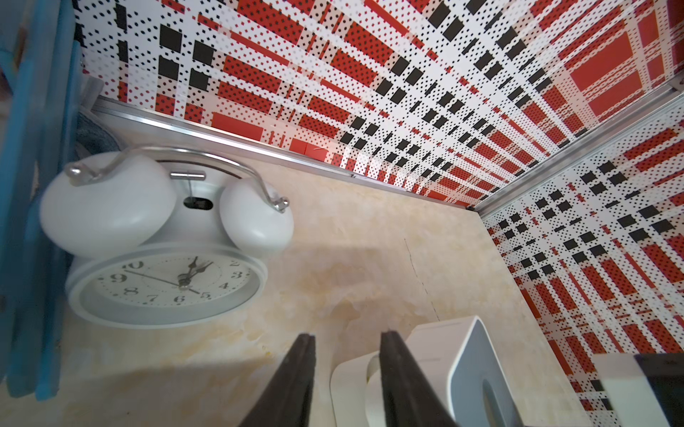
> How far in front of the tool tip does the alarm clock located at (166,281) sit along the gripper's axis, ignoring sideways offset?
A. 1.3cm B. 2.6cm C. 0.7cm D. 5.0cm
D
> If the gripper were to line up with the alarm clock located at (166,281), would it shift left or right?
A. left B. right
A
